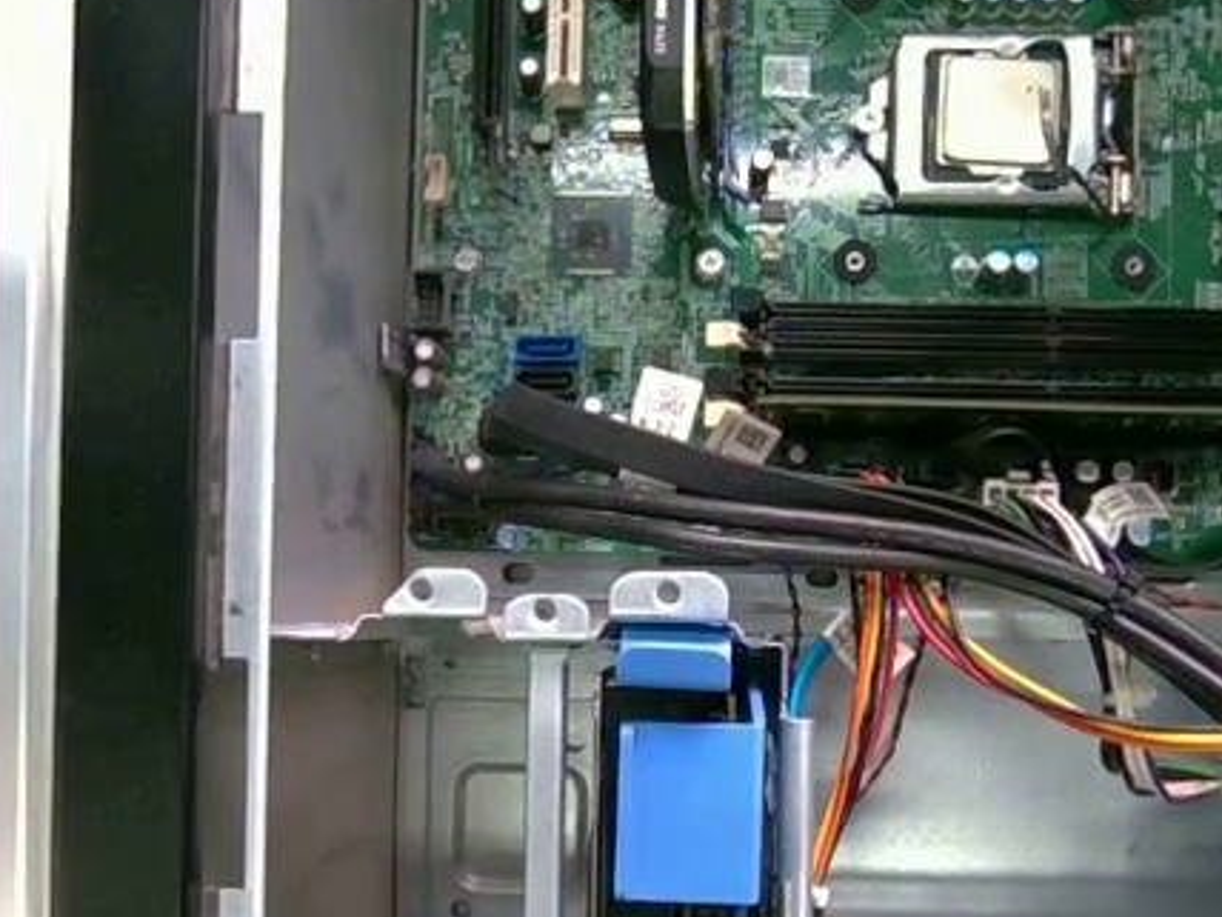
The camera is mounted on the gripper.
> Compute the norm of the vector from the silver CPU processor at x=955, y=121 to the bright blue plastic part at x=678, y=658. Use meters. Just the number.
0.209
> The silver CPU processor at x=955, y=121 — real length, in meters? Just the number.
0.069
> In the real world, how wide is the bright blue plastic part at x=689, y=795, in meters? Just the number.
0.021
